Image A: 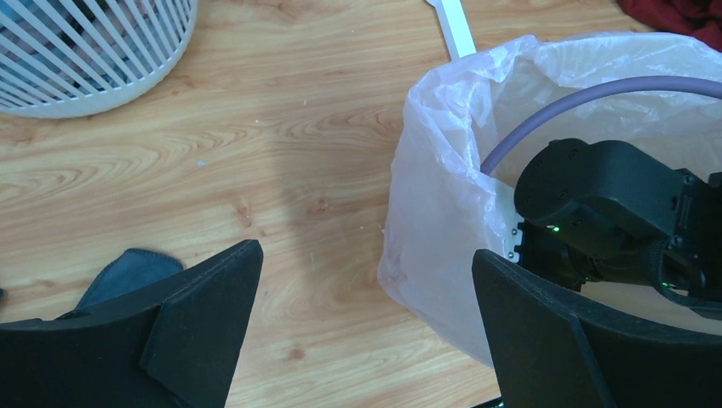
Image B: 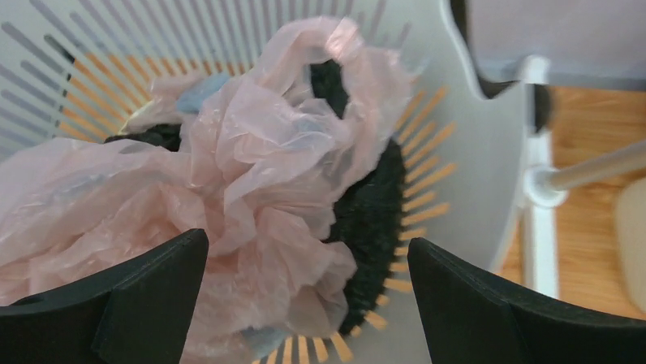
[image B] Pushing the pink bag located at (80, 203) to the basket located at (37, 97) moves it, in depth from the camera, farther
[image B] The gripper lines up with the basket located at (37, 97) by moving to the left.
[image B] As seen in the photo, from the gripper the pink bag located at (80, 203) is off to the left.
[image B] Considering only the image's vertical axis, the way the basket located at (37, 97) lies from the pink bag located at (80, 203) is up.
